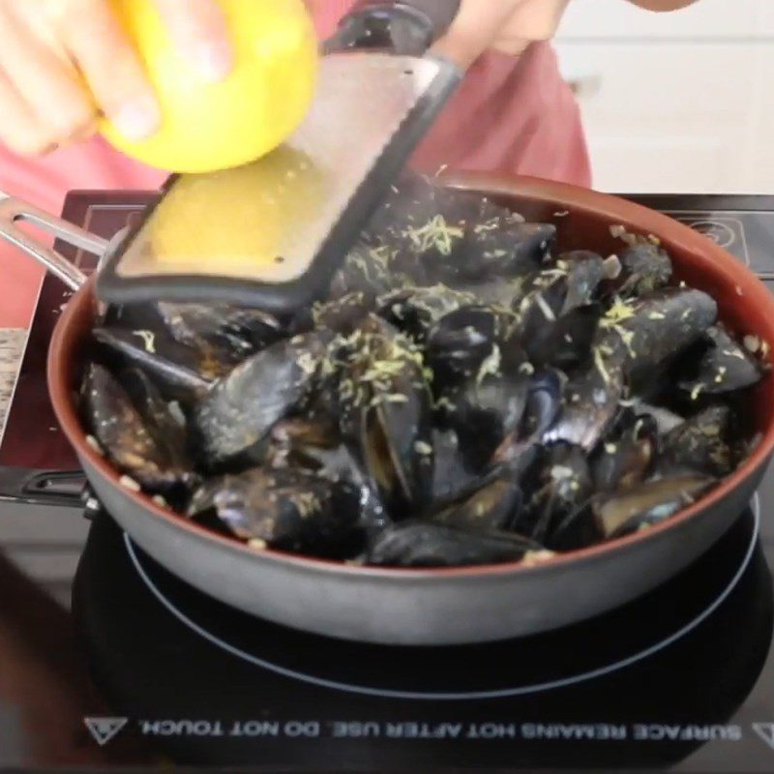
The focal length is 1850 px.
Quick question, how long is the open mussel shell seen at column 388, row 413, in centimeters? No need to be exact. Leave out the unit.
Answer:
6
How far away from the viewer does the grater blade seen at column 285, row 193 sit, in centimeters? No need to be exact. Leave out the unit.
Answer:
61
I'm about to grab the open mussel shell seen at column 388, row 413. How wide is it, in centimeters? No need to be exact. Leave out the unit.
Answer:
3
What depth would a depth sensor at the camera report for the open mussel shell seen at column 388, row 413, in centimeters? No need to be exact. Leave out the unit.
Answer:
57
